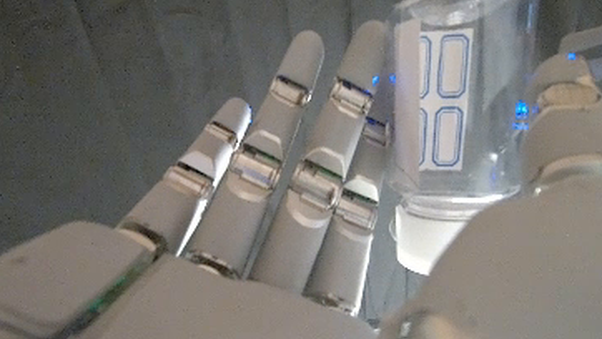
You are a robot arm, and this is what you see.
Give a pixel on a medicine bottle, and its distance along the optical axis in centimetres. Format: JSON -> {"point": [464, 97], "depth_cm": 10.9}
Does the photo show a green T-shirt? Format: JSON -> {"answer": false}
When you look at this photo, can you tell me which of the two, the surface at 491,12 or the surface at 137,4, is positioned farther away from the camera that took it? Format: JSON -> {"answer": "surface at 137,4"}
